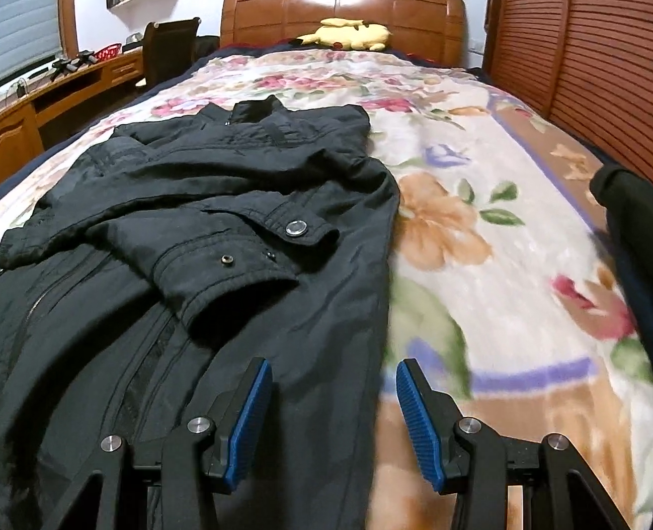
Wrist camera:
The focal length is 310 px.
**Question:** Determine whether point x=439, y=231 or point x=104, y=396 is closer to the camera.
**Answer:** Point x=104, y=396

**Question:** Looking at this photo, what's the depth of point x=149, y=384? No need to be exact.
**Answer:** 0.14 meters

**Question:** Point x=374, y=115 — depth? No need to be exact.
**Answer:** 0.56 meters

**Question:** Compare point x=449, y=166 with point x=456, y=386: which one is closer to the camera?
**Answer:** Point x=456, y=386

